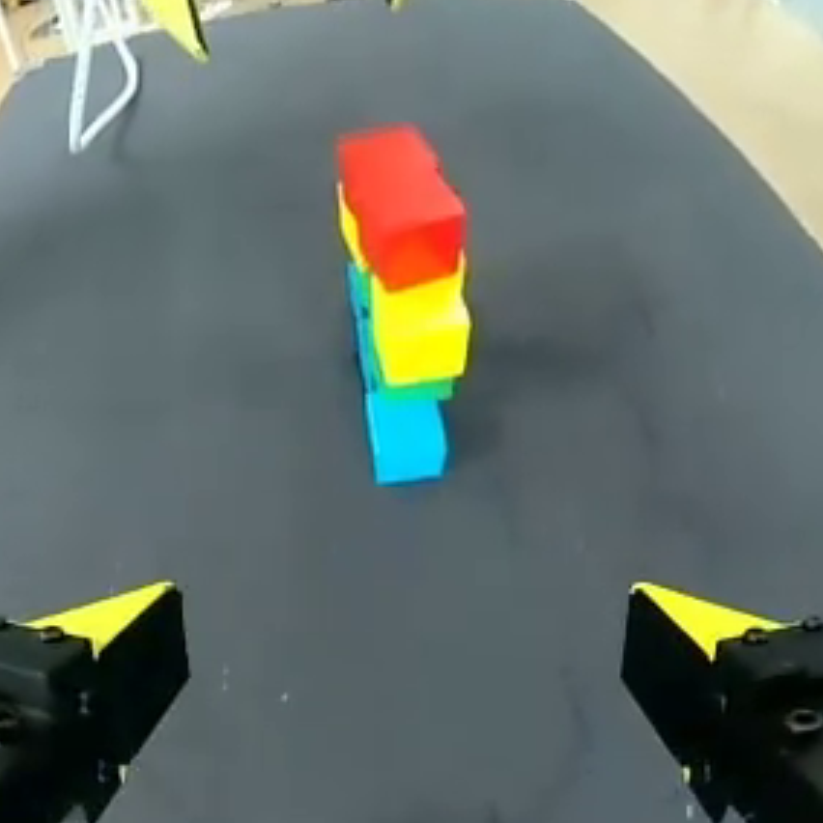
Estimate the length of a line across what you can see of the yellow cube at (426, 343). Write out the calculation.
True size ≈ 3.2 cm
Opposite edges: (379, 353), (467, 335)
Apparent size = √((467 − 379)² + (353 − 335)²) = 90 px
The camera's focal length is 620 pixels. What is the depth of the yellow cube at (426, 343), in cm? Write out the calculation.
Depth = focal length × true size / apparent size = 620 × 3.2 / 90 = 22.0 cm
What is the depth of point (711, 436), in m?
0.289
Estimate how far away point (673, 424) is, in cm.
29.3
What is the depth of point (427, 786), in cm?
19.5
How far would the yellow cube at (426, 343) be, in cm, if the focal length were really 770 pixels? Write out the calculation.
Depth = focal length × true size / apparent size = 770 × 3.2 / 90 = 27.4 cm
